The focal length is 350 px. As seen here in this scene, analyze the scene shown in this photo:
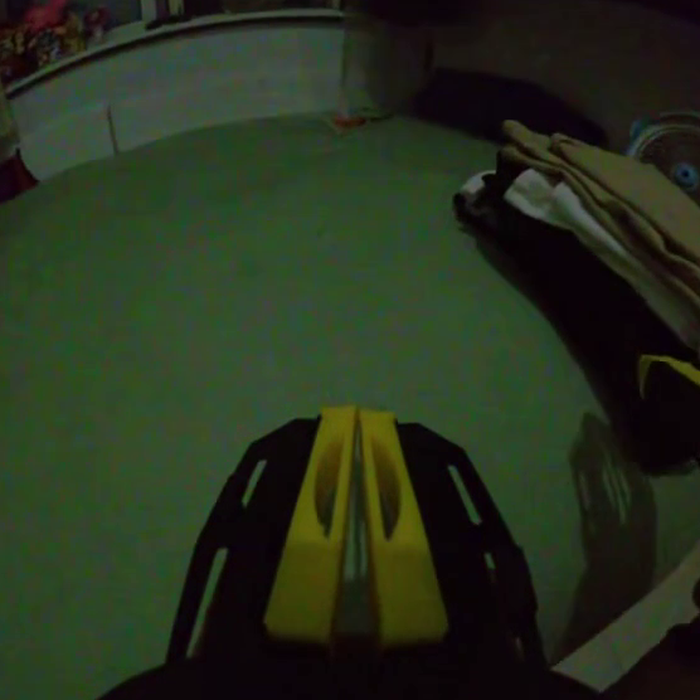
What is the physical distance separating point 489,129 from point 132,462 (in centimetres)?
162.8

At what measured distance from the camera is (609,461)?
0.282m

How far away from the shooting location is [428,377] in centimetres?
34.8

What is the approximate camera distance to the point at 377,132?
1.157 meters

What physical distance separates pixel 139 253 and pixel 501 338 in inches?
22.30

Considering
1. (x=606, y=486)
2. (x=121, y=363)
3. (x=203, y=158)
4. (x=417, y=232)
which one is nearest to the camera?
(x=606, y=486)

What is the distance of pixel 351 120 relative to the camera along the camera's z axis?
1.247m

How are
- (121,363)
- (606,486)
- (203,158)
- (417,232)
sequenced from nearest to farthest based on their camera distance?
(606,486), (121,363), (417,232), (203,158)

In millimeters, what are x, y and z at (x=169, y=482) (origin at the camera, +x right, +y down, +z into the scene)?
(-158, 107, 268)

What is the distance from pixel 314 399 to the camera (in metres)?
0.325

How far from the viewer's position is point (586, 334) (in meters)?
0.374

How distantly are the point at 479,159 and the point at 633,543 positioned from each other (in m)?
1.079

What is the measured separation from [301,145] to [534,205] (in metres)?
0.821

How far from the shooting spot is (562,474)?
0.275 m

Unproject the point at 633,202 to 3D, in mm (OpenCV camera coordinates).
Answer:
(298, -179, 300)

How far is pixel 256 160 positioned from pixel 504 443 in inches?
36.51

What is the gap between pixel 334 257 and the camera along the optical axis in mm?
503

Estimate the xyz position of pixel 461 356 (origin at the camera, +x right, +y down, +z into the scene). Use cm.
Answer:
(11.8, 0.5, 36.9)

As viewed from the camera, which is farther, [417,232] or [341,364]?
[417,232]

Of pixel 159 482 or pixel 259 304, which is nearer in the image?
pixel 159 482

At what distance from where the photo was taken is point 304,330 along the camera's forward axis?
393 millimetres

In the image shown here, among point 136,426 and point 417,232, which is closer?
point 136,426

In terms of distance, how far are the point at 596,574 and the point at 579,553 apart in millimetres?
25
